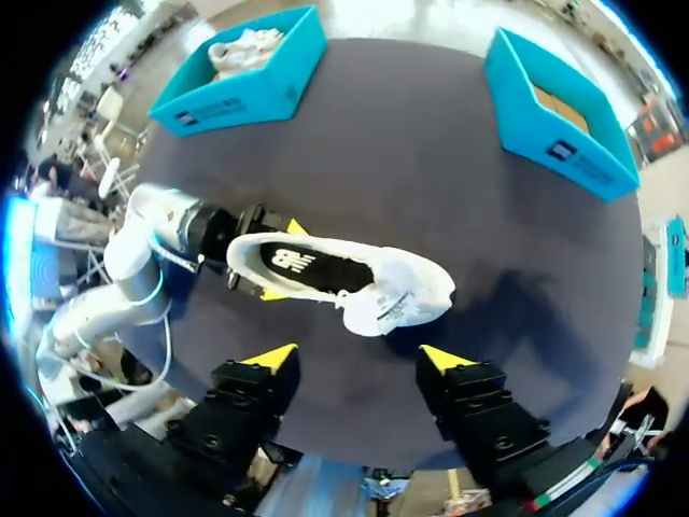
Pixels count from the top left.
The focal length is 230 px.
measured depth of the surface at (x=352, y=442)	0.318 metres
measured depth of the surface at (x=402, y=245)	0.333 metres
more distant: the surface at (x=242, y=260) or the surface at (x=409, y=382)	the surface at (x=409, y=382)
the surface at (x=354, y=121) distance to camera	0.352 metres
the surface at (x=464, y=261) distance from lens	0.323 metres
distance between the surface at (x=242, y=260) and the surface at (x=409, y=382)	0.302 metres
